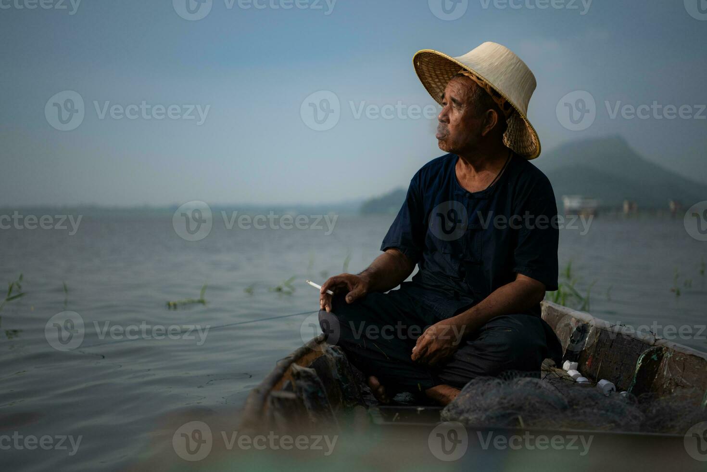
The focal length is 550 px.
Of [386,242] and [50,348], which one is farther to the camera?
[50,348]

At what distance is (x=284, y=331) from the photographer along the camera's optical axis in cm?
458

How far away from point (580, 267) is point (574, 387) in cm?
841

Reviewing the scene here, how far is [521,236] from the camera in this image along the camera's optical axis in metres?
2.38

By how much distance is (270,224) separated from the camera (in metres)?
29.9

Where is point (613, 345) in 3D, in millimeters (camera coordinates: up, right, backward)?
(-539, 1289, -2725)

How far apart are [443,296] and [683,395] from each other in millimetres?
1007

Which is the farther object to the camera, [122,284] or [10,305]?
[122,284]

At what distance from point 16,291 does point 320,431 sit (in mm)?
5876

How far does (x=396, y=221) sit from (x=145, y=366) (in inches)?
77.1

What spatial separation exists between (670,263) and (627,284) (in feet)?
10.4

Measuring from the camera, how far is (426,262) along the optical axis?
2.73 meters

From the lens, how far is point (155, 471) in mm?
2070

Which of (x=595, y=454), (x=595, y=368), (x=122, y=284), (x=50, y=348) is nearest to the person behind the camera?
(x=595, y=454)

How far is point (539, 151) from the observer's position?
2521 mm

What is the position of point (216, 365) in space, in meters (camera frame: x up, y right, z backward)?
(-0.85, -0.90, -3.60)

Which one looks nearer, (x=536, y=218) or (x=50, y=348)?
(x=536, y=218)

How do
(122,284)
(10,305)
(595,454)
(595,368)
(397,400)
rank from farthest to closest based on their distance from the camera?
(122,284), (10,305), (595,368), (397,400), (595,454)

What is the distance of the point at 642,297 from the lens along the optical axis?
259 inches

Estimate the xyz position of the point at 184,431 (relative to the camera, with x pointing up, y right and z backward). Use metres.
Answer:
(-0.88, -0.76, -2.48)

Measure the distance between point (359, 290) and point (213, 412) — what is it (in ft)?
3.28

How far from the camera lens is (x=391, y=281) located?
2674 mm

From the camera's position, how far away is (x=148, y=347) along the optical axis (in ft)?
13.3
